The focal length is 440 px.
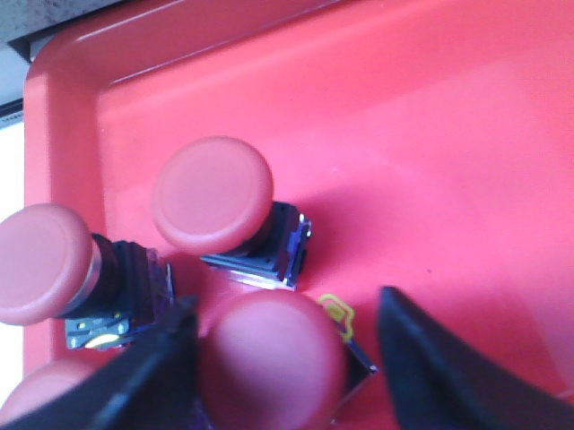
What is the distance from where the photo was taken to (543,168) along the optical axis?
0.19 meters

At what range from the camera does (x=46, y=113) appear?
0.23 meters

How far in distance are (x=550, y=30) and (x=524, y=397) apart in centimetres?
21.2

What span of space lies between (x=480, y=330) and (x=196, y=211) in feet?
0.39

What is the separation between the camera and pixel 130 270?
0.17 metres

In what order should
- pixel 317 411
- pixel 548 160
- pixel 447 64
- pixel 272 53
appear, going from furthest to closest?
1. pixel 272 53
2. pixel 447 64
3. pixel 548 160
4. pixel 317 411

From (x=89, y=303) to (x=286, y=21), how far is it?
18.2 centimetres

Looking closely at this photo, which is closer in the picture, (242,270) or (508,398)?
(508,398)

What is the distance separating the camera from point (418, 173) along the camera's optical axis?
202 millimetres

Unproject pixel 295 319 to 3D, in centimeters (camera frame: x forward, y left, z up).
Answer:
(11.0, -0.3, -2.9)

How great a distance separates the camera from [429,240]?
0.19m

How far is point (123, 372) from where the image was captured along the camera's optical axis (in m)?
0.08

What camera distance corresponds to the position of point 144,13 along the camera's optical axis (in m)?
0.23

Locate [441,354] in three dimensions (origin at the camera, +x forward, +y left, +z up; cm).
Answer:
(8.1, -2.9, -2.7)

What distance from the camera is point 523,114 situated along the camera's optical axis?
0.20 metres

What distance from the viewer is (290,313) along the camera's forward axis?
111 millimetres

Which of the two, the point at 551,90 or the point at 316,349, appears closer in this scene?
the point at 316,349

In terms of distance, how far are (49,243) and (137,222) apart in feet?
0.28

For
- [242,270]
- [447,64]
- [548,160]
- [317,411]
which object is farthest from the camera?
[447,64]

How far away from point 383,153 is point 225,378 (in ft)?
0.45

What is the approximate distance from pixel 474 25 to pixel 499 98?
4.6 centimetres

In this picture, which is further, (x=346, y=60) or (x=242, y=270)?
(x=346, y=60)

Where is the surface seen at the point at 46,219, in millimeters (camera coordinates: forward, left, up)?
(139, 74, -4)
